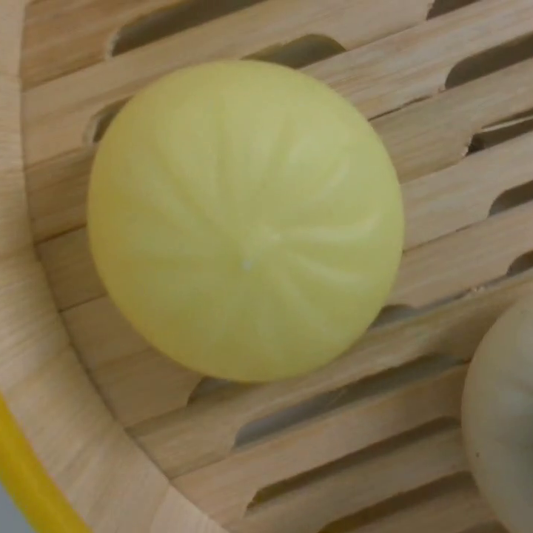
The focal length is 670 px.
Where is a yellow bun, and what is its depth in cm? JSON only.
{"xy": [245, 218], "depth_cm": 10.0}
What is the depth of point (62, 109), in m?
0.133
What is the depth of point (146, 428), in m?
0.141
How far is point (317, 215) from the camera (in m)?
0.103
